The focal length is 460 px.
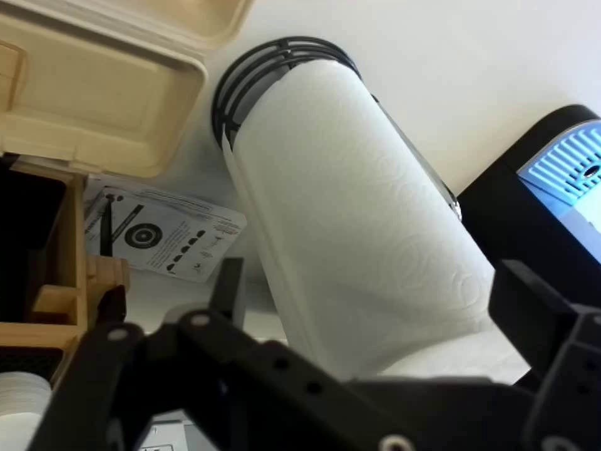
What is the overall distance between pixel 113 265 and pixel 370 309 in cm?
25.5

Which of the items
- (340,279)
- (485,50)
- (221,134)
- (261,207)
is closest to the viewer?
(340,279)

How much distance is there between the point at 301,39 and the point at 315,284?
10.03 inches

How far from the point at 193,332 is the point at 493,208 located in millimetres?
647

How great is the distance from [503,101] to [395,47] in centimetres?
19.8

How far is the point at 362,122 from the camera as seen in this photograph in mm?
345

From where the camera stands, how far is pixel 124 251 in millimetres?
550

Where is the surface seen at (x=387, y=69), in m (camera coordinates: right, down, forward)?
(0.092, -0.167, 0.498)

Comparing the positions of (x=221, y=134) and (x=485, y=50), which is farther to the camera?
(x=485, y=50)

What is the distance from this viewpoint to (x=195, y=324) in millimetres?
111

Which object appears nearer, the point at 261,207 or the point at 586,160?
the point at 261,207

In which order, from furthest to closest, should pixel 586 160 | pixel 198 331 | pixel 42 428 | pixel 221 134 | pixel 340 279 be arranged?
pixel 586 160, pixel 221 134, pixel 340 279, pixel 198 331, pixel 42 428

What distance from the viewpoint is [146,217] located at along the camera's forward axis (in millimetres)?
522

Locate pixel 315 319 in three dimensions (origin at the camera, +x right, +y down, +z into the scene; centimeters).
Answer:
(0.9, 5.7, 28.0)

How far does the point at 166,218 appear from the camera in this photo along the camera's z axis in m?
0.54

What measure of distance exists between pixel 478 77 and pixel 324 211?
1.145ft

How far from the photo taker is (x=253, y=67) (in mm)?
420

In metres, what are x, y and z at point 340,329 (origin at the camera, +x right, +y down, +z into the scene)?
(0.023, 0.059, 0.264)

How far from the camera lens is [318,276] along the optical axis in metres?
0.29

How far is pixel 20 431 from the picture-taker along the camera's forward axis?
1.080 ft

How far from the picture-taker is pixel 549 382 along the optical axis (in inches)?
3.51

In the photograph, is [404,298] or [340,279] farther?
[340,279]

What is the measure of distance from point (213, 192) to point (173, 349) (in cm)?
43.8
